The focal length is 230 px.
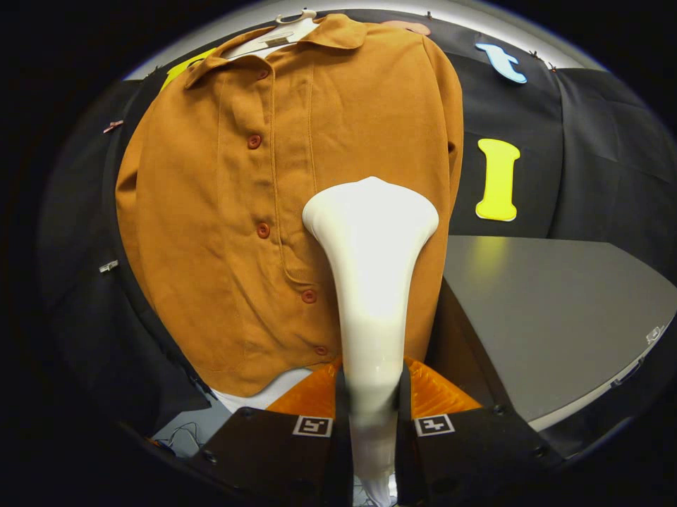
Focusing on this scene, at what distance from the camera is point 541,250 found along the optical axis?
0.239 meters

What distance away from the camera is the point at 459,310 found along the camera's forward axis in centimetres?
15.5

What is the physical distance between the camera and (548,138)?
0.450 metres

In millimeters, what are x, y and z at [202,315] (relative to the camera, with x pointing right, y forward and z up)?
(-169, 235, -81)

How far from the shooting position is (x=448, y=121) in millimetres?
163

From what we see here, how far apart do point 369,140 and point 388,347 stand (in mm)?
177

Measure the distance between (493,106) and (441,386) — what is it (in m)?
0.827

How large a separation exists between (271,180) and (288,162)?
0.023 m

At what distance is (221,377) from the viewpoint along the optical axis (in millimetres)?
268

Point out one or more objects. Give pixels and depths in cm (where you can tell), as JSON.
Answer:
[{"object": "hanger", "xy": [285, 32]}, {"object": "tabletop", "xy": [553, 317], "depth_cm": 11.2}, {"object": "white steamer", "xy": [369, 282], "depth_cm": 12.3}, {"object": "orange shirt", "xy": [221, 232], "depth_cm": 20.8}]

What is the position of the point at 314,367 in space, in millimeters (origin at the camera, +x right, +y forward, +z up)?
(-35, 246, -156)

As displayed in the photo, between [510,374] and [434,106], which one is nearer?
[510,374]

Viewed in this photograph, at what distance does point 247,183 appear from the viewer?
0.621ft

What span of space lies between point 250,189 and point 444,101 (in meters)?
0.206

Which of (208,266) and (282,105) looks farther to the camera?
(208,266)

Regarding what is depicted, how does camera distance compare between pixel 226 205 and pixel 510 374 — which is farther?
pixel 226 205

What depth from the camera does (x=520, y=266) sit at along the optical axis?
201 millimetres

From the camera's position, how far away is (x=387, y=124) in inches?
6.49
